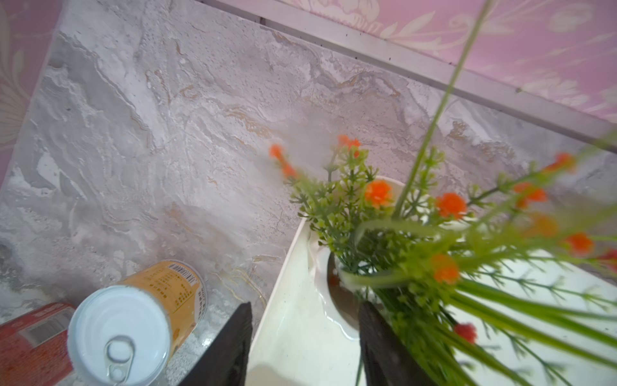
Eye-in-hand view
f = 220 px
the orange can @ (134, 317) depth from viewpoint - 0.16 metres.
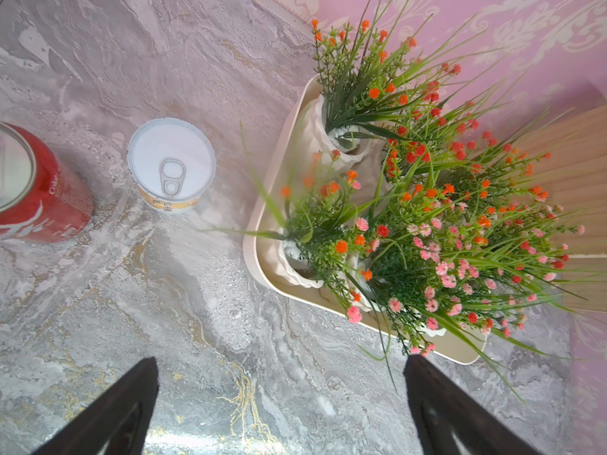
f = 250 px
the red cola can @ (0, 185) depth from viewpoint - 0.13 metres.
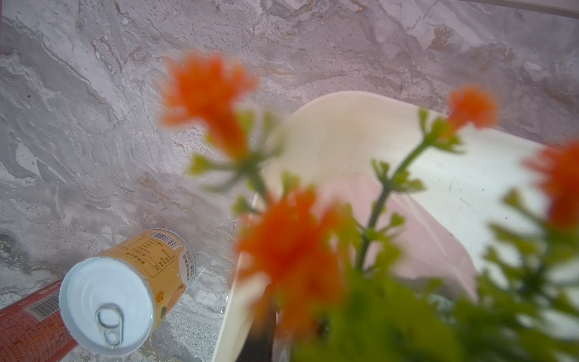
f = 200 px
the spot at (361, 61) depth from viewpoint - 0.18 metres.
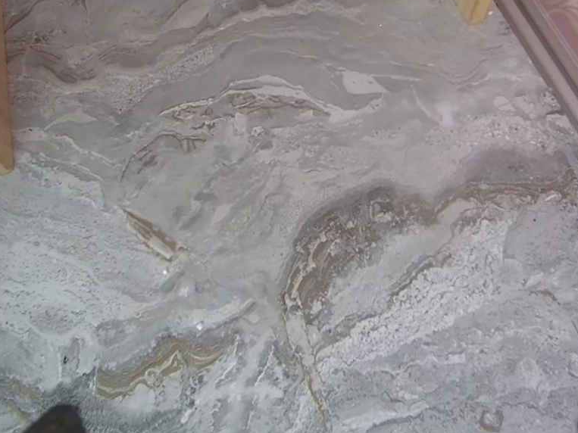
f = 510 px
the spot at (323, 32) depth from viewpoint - 0.41 metres.
